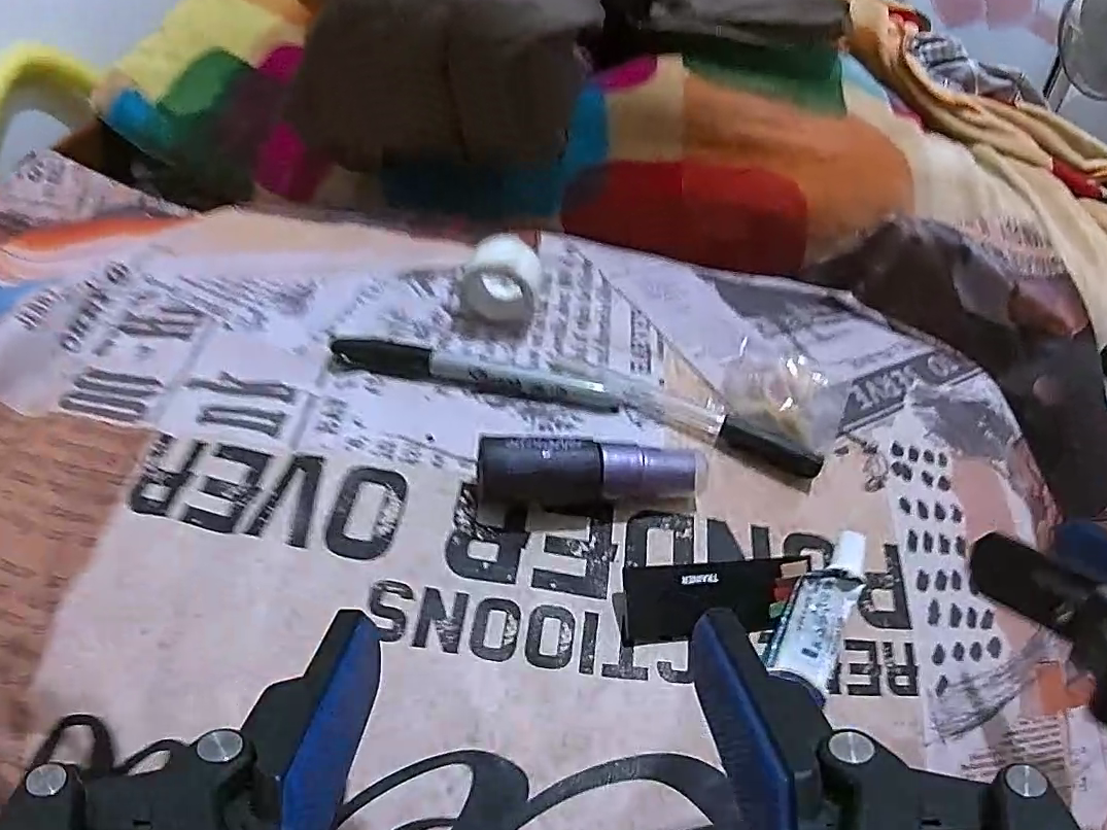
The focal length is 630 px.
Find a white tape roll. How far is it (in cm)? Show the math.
Pixel: (500, 276)
Edges: (489, 326), (514, 235)
Size in the image = √((514 − 489)² + (326 − 235)²) = 94 px
True size ≈ 4.5 cm
Distance from the camera = focal length × true size / size in the image = 630 × 4.5 / 94 = 30.2 cm
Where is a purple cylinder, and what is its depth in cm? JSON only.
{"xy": [588, 470], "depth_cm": 22.5}
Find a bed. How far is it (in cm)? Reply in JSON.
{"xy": [227, 117], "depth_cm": 47.8}
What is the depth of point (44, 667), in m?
0.173
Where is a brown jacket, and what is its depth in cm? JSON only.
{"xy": [464, 16], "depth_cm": 27.8}
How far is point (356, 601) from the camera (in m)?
0.209
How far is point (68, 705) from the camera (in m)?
0.168
